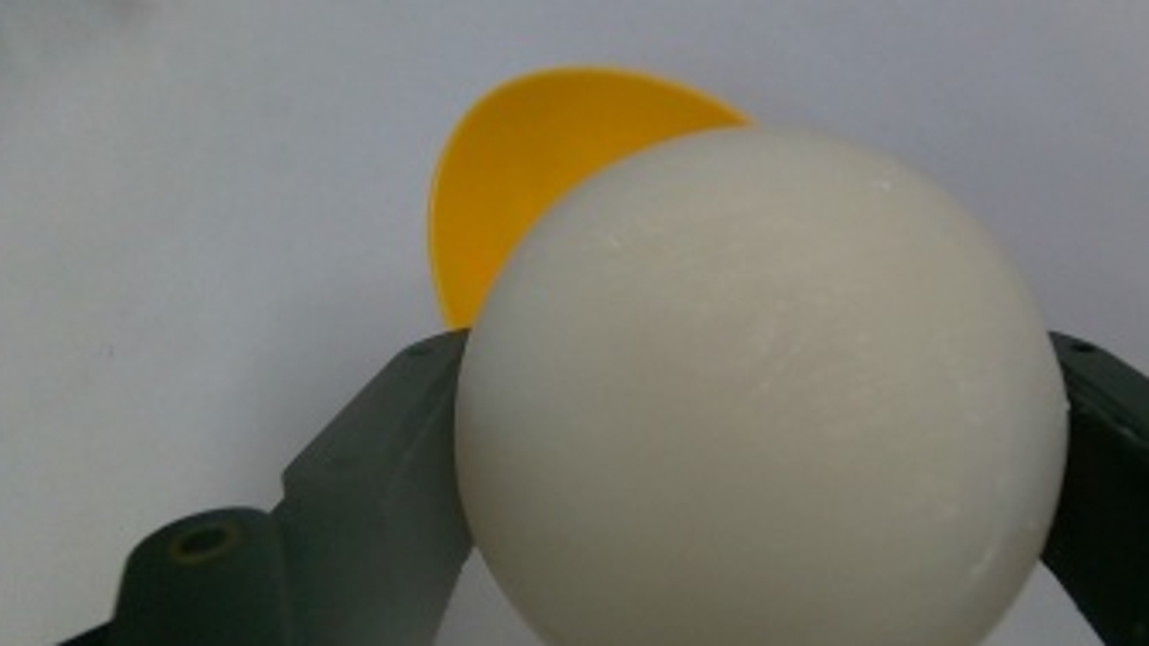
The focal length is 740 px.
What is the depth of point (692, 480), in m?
0.07
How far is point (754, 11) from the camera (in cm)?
22.0
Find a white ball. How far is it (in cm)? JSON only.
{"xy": [760, 405], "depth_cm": 6.8}
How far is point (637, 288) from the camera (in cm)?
7.2
